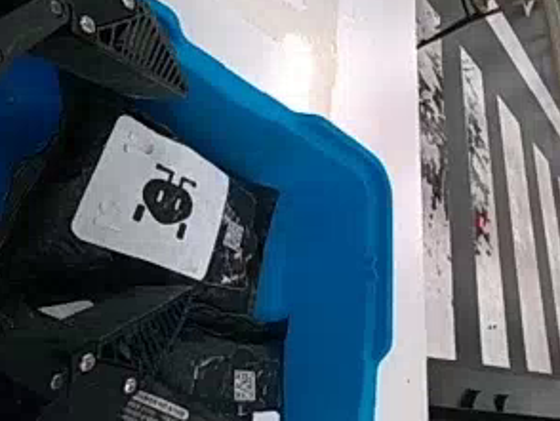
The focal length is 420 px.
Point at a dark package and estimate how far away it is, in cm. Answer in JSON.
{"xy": [128, 216], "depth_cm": 16.4}
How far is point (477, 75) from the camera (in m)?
3.20
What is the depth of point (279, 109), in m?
0.22
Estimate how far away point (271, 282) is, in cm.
26.6
